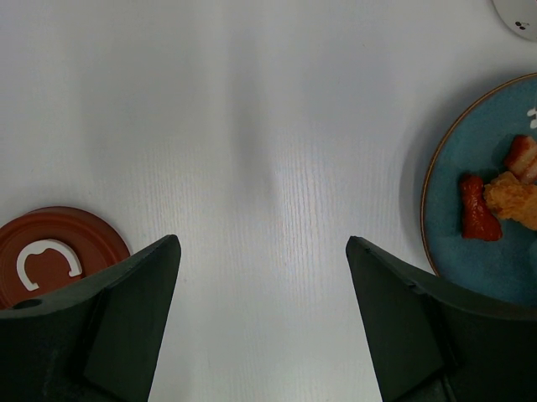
Project the centers of the red lid at 53,246 and the food at 480,224 onto the image's horizontal axis. Which end of the resulting interval, right or left, comes from the red lid at 53,246? left
Is less or more of the teal plate at 498,270 found on the photo's left half than on its right half? less
Which way does the food at 480,224 slide in the picture if it's pulled away from the red lid at 53,246, left or right? right
